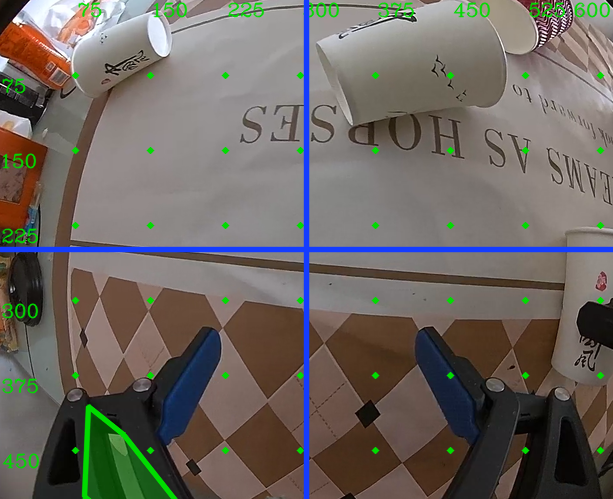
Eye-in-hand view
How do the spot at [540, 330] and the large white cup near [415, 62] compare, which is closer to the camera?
large white cup near [415, 62]

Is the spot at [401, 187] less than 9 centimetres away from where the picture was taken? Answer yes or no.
no

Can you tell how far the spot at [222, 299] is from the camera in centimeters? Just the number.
15.2

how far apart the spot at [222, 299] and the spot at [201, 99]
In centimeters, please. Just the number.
14.7

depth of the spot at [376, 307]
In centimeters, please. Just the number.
14.0

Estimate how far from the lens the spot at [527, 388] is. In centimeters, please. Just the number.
11.8

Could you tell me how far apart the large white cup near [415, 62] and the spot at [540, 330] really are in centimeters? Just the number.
17.9

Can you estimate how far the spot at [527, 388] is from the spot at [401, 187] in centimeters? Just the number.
16.5

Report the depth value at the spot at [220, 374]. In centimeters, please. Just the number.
14.9

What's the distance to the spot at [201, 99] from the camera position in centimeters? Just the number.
16.9

